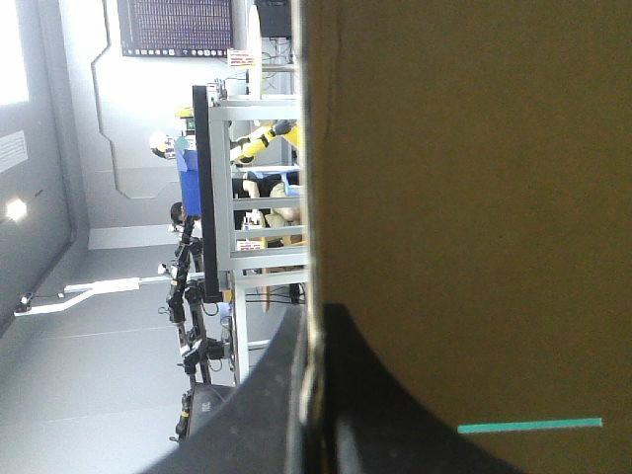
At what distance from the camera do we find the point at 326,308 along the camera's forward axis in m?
0.113

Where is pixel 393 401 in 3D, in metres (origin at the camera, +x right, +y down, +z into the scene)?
(0.013, 0.029, 0.076)

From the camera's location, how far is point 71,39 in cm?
427.0

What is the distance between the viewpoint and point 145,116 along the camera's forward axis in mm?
4580

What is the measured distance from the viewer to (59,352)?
352.0cm

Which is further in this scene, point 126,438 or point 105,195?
point 105,195

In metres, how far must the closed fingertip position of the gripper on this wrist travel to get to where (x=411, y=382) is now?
0.035

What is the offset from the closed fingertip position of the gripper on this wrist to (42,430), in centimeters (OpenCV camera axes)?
(-160.0, 126.3, 281.3)

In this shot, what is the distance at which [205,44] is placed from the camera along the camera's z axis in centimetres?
451.4

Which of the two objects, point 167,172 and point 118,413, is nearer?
point 118,413

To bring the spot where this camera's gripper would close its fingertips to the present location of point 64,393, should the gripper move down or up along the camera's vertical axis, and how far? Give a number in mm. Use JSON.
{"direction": "down", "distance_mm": 1139}

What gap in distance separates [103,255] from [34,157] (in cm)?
114.9

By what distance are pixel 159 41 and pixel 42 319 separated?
254.5cm

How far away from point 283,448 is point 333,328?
0.039 metres

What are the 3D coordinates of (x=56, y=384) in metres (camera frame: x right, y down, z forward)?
(-1.683, 1.136, 3.257)

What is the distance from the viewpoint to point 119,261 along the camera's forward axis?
473.5cm

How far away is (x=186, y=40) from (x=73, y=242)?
2205 mm

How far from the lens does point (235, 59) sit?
11.649 feet

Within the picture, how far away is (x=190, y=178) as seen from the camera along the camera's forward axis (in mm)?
1674

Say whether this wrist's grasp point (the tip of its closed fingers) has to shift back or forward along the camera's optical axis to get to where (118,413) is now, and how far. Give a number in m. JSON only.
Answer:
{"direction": "forward", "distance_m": 2.944}

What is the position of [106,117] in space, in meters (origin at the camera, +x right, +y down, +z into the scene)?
(-1.889, -0.881, 4.518)

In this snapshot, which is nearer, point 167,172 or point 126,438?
point 126,438

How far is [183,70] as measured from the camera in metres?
4.539

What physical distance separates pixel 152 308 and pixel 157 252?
3.325ft

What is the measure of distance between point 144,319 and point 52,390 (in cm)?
82.1
